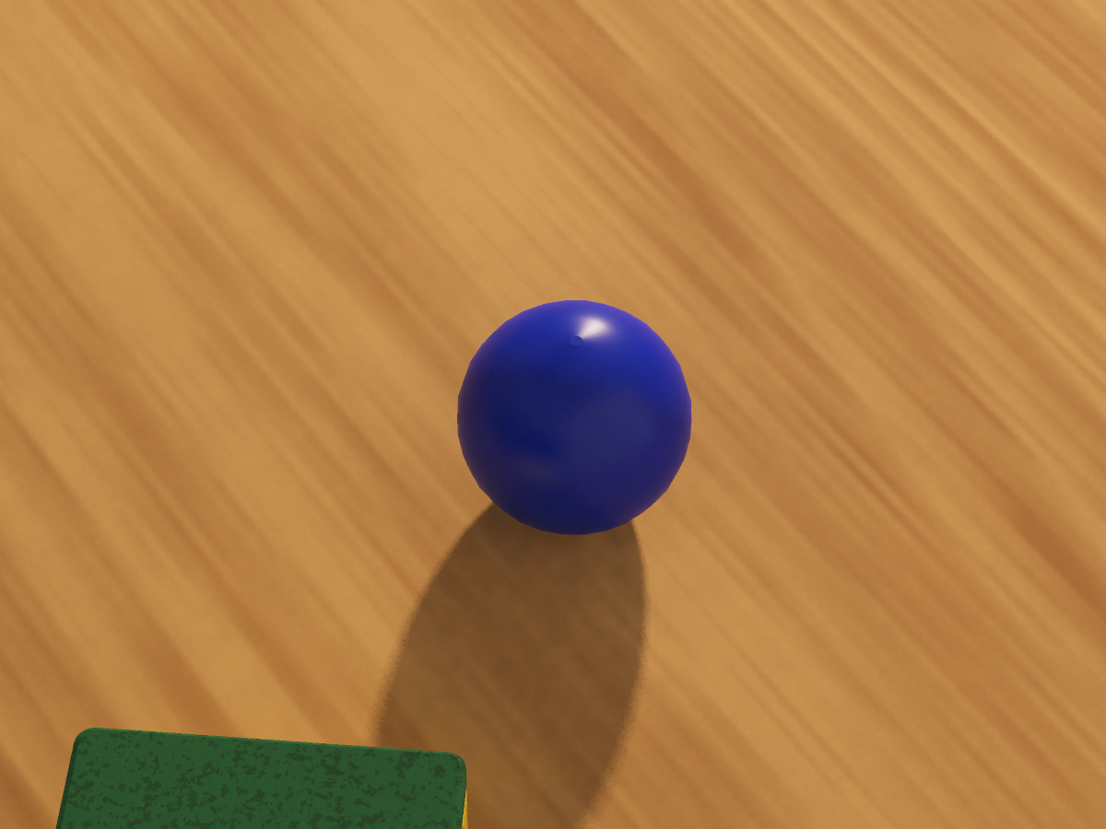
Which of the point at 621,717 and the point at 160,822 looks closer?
the point at 160,822

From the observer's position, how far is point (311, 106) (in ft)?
1.868

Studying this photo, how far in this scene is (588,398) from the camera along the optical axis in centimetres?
47.6

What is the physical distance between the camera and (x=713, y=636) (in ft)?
1.612

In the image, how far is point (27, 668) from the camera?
0.486 metres

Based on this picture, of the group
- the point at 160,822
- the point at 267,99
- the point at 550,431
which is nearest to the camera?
the point at 160,822

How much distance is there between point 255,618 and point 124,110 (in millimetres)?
125

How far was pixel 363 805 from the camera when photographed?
0.429 meters

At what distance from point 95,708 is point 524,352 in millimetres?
92

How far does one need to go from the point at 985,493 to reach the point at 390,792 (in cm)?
13.5

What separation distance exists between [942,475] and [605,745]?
0.082 metres

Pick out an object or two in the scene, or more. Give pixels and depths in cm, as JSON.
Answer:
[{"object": "ball", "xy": [574, 417], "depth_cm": 47.5}]

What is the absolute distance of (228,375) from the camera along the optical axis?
1.726 ft

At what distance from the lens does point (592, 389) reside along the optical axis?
476 mm

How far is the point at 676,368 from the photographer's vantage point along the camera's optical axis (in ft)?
1.606

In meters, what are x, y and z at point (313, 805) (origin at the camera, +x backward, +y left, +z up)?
(-0.429, 0.035, -0.057)

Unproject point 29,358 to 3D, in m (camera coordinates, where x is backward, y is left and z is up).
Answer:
(-0.528, 0.095, 0.010)

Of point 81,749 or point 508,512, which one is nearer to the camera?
point 81,749
